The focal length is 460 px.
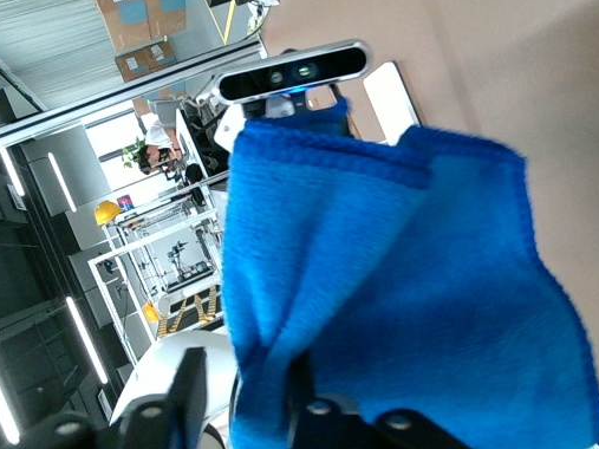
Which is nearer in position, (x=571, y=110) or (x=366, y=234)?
(x=366, y=234)

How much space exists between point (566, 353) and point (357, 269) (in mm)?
81

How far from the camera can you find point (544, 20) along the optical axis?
49.0 centimetres

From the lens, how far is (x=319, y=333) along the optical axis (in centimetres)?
15.4

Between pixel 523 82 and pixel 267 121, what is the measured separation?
1.642 ft

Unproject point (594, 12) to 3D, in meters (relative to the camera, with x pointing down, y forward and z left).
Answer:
(-0.203, 0.440, -0.281)

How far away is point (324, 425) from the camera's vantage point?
11.2 cm

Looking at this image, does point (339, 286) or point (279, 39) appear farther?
point (279, 39)

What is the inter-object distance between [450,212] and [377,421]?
7.9 cm

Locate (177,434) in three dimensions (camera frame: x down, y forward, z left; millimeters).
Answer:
(54, 118, 31)

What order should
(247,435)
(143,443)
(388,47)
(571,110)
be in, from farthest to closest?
(388,47)
(571,110)
(247,435)
(143,443)

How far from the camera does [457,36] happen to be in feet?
2.009

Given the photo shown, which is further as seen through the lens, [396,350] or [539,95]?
[539,95]

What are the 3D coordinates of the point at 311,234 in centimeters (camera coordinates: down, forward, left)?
(0.3, 14.3, -0.4)

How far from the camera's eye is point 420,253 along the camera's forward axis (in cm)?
16.0

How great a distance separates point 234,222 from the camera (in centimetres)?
14.3

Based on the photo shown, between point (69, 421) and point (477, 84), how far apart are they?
635 millimetres

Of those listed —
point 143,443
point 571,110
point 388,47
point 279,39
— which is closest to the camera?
point 143,443

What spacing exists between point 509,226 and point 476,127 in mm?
541

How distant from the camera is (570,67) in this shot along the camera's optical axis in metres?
0.487

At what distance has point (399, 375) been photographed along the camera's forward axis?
0.509 ft

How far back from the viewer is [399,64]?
75.7 cm

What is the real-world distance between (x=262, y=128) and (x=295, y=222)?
0.031 m
